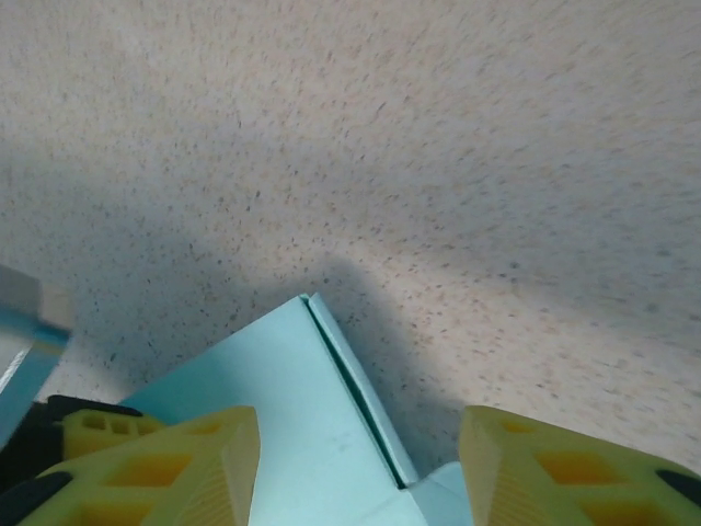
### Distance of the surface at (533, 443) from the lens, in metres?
0.072 metres

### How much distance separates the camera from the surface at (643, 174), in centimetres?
24.5 centimetres

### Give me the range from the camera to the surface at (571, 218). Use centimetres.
24.6 centimetres

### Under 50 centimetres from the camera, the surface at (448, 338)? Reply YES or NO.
YES

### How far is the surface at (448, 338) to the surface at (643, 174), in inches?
5.8 inches

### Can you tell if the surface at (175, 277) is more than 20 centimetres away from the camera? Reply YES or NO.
YES

